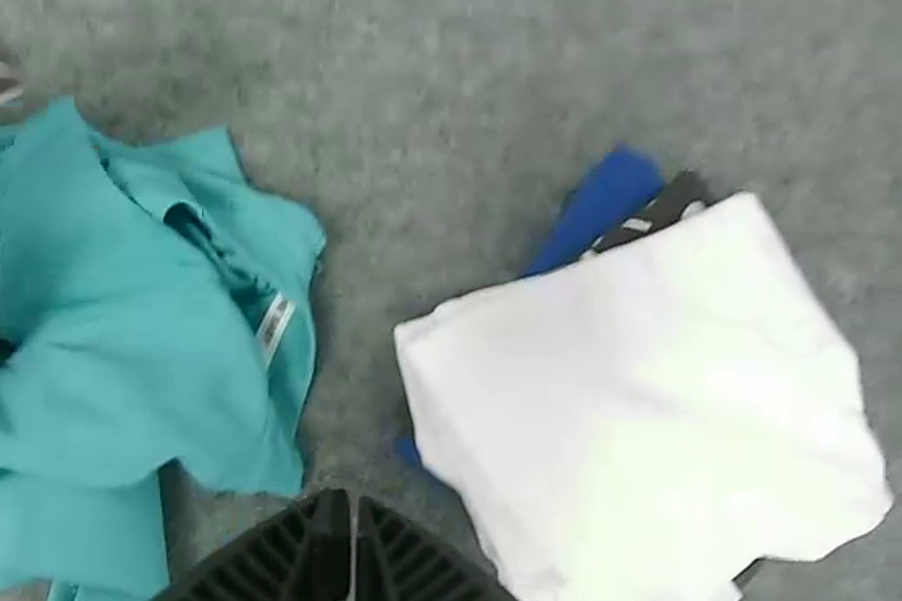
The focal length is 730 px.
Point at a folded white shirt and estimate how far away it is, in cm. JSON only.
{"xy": [644, 428], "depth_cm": 27.1}
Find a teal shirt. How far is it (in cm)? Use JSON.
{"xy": [80, 362], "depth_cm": 26.1}
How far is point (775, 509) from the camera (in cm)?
27.2
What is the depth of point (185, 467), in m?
0.292
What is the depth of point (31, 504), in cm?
26.3
